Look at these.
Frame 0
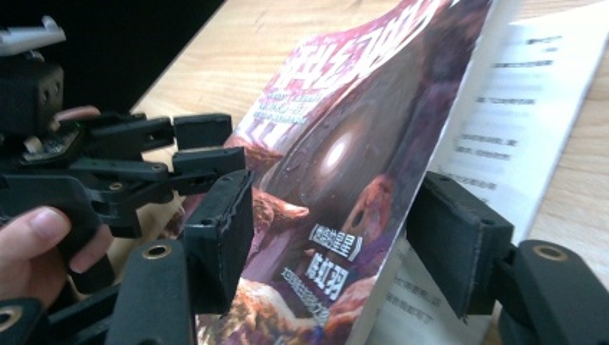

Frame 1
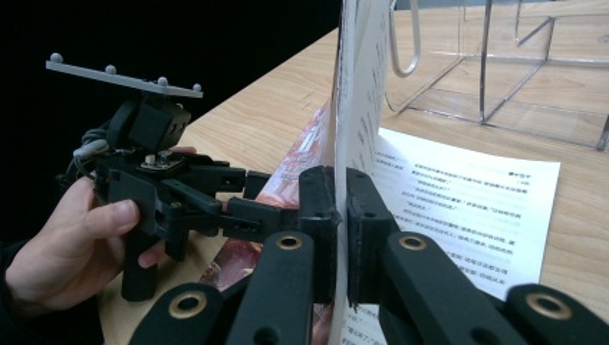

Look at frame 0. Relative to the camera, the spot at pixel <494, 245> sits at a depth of 3 inches.
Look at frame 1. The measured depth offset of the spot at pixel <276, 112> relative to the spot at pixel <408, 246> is 14 inches.
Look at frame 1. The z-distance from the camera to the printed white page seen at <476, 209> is 8 inches.
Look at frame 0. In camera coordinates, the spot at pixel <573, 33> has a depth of 5 inches.
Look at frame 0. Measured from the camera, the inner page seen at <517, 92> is 5 inches away.
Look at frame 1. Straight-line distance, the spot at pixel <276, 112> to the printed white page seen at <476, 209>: 11 inches.
